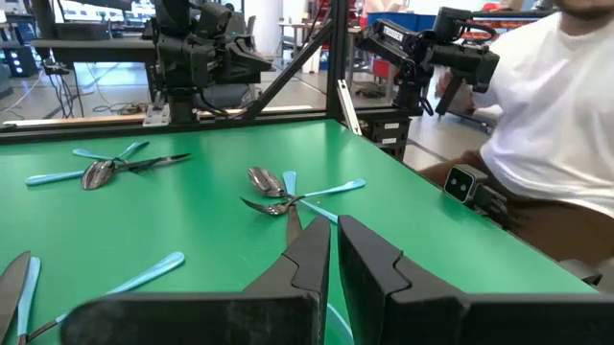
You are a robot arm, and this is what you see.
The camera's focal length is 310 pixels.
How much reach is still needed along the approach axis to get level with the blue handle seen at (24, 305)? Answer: 10.6cm
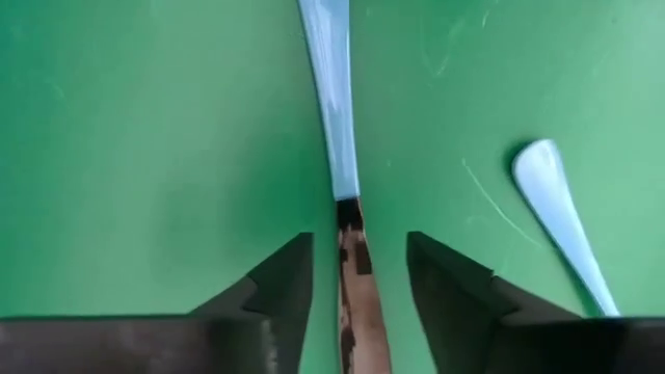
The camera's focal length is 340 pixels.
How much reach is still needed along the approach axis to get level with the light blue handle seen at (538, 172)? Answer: 2.4cm
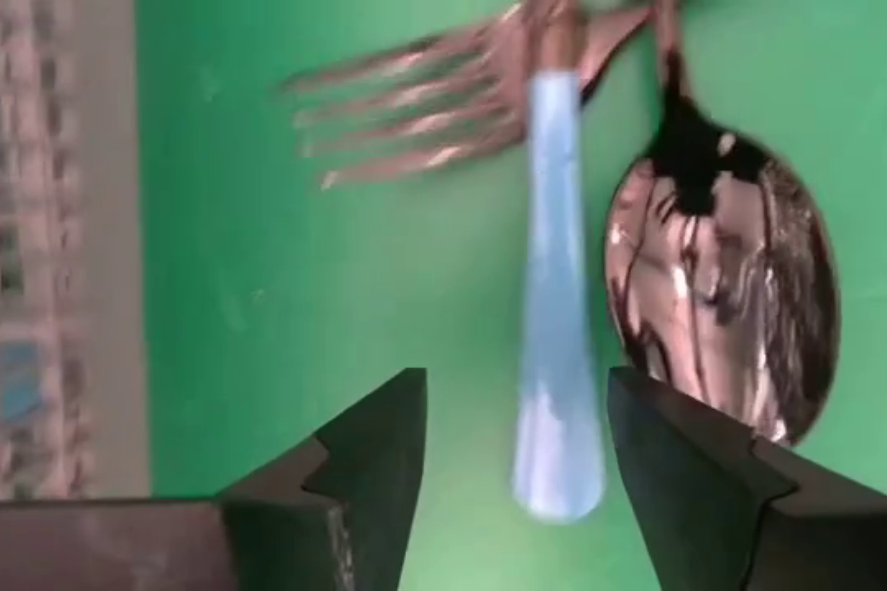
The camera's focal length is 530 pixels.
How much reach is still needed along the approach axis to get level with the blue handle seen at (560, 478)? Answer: 0.5cm
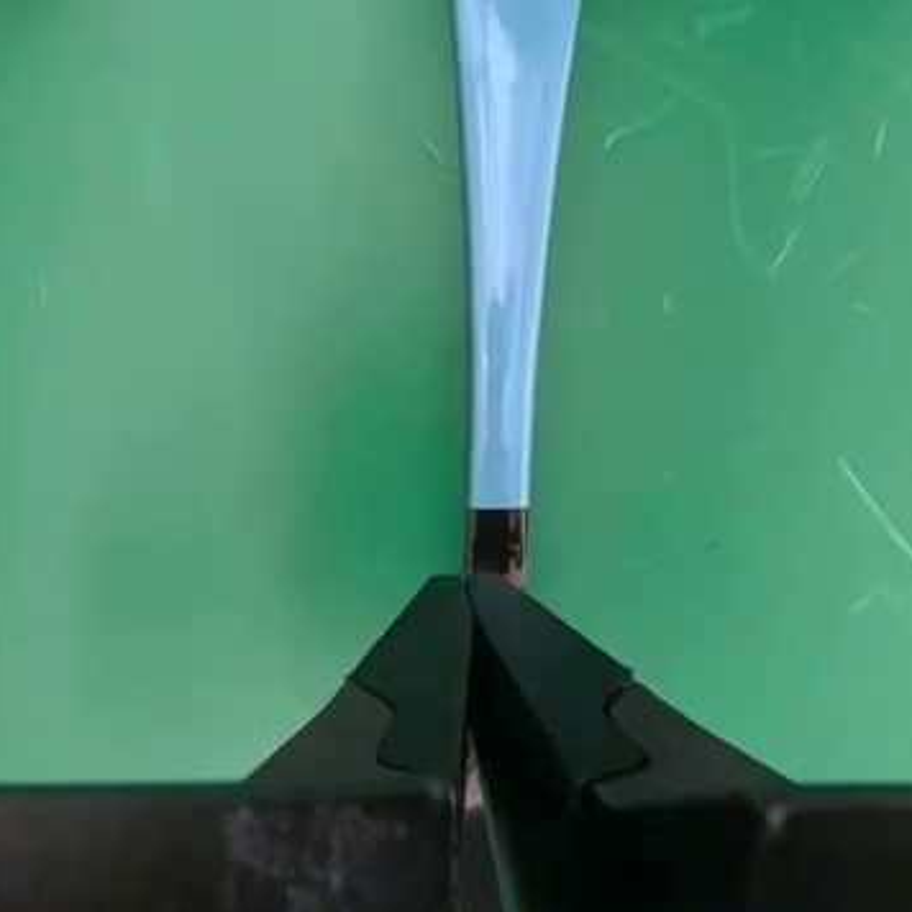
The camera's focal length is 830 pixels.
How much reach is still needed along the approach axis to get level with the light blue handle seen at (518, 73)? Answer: 3.6cm
